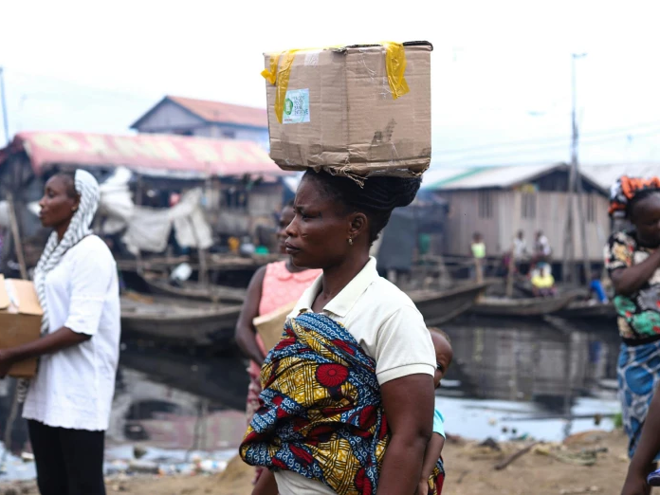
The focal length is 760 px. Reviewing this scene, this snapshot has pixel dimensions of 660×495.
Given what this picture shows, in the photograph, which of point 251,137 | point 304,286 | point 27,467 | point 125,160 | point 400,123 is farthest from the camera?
point 251,137

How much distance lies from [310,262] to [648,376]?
2591 millimetres

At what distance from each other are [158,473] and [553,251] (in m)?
22.9

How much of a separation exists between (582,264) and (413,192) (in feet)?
85.8

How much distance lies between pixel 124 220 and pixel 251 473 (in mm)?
15392

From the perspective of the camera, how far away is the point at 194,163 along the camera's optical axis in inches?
916

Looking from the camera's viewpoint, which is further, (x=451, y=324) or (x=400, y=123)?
(x=451, y=324)

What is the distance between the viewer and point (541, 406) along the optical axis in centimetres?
907

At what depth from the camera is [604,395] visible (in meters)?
9.86

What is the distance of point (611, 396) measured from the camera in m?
9.81

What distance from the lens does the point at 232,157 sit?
25.2 m

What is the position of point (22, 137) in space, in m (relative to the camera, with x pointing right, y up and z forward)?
(-8.70, 3.12, 21.30)

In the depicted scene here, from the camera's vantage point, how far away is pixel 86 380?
3.04 m

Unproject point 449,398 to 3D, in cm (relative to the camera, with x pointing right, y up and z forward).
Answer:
(149, -188, 946)

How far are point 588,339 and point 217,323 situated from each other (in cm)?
837

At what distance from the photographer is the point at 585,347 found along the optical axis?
14745 mm

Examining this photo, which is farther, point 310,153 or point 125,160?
point 125,160

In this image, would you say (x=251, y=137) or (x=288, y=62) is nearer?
(x=288, y=62)

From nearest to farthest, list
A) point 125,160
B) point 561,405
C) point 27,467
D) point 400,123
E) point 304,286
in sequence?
point 400,123 < point 304,286 < point 27,467 < point 561,405 < point 125,160

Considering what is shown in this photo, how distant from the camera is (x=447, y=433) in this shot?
7079mm

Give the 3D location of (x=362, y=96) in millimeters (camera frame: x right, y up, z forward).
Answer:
(74, 342, 1714)

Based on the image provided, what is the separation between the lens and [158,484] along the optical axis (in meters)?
5.13

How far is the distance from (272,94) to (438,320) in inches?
575
